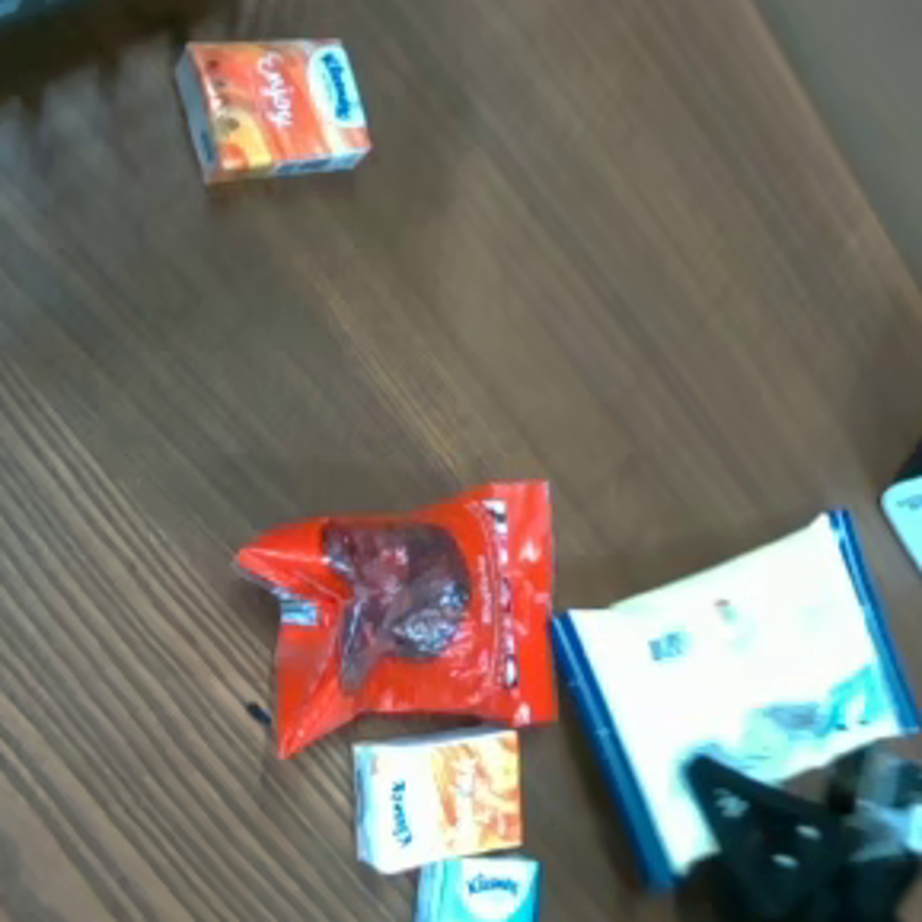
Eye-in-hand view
(1) To slide the orange tissue pack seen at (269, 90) toward the centre of the photo, which side of it should you push on, left or right?
Solution: Left.
(2) To centre the orange tissue pack, which direction would be counterproductive to pan, right or left?
Solution: Right.
